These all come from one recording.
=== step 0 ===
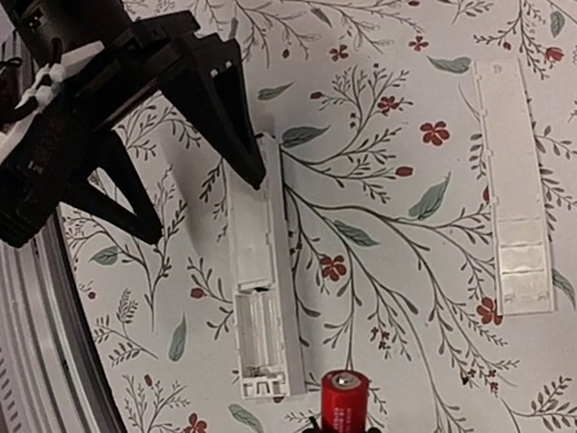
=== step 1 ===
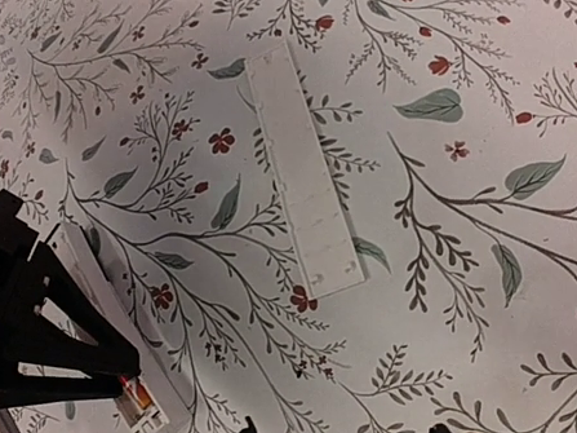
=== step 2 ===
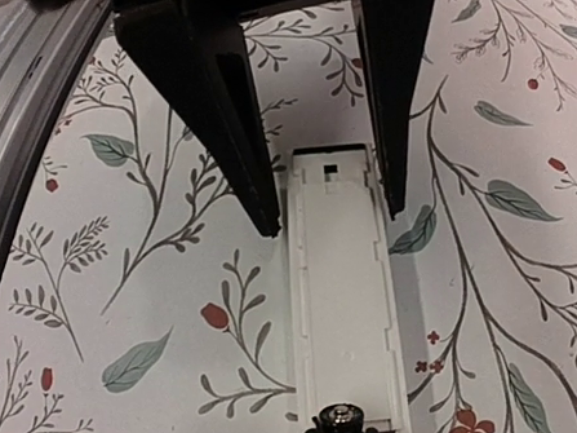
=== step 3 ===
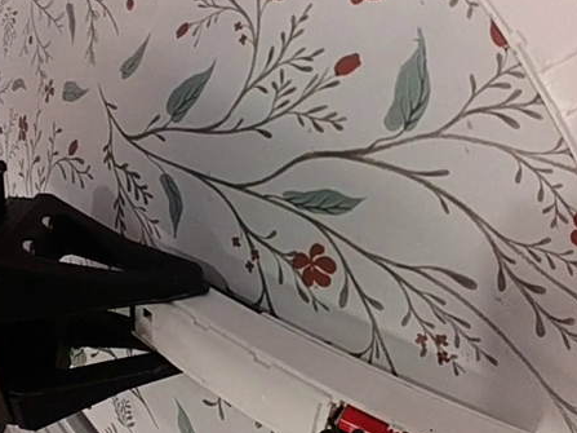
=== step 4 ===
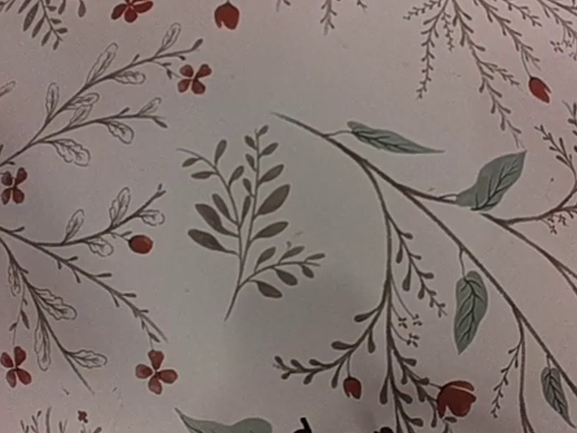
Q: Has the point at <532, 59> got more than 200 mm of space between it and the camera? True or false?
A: False.
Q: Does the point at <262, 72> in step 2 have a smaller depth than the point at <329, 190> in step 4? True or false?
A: False.
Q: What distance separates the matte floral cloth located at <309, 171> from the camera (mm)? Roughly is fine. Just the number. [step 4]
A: 129
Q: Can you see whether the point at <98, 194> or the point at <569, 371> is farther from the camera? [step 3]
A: point at <98, 194>
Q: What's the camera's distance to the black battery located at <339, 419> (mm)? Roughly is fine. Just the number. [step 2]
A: 90
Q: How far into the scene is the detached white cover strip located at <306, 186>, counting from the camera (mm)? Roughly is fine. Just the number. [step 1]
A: 221
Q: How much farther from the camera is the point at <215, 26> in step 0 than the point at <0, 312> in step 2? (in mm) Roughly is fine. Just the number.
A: 197
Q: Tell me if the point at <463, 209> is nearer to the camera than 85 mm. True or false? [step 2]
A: False.
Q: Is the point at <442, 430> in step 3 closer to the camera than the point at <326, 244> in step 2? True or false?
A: True.
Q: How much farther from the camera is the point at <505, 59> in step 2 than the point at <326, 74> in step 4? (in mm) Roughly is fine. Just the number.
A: 59
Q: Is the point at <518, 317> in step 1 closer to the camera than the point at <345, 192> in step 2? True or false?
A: False.
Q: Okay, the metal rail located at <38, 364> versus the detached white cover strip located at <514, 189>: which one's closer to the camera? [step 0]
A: detached white cover strip
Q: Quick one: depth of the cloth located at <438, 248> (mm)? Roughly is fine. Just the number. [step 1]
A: 190
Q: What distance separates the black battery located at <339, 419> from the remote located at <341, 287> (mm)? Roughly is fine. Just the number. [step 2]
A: 42
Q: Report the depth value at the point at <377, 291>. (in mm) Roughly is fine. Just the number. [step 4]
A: 121
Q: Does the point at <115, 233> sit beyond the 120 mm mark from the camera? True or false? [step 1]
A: True.
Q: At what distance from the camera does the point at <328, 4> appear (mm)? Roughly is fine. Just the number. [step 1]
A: 250
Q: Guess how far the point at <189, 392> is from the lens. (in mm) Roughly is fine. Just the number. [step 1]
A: 224
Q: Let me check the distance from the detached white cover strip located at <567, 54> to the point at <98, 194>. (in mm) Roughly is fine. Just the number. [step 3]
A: 211
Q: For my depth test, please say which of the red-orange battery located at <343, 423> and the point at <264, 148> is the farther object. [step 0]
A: point at <264, 148>
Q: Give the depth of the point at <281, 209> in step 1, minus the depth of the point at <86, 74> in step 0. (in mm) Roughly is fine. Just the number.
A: 36
